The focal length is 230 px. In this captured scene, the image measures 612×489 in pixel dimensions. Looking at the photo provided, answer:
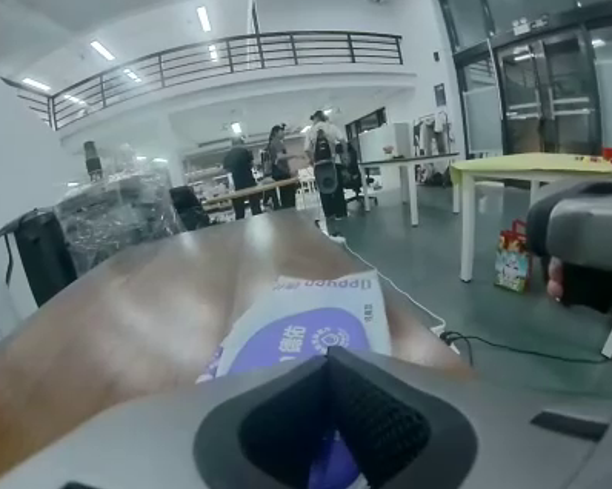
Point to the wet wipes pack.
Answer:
(308, 311)

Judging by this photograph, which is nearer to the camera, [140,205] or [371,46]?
[140,205]

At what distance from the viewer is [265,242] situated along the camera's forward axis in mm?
433

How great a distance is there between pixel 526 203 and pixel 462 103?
2.658m

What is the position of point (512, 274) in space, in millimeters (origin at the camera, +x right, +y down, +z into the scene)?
(1164, 179, 1027)

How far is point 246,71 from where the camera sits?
3457mm

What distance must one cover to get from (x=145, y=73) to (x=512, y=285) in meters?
5.966

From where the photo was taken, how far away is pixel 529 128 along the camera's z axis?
2.558 metres

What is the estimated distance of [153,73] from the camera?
3.358m

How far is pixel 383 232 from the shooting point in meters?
2.468

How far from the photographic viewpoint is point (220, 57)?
352.6 centimetres

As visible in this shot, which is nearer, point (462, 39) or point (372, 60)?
point (462, 39)

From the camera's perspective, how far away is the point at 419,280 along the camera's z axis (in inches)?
56.60

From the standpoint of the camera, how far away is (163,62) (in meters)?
3.320

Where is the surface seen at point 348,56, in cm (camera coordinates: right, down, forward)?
(82.0, -393.0, 396.7)

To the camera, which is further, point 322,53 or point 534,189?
point 322,53

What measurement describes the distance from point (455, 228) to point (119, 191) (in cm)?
271.5

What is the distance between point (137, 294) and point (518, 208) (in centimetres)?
352.2
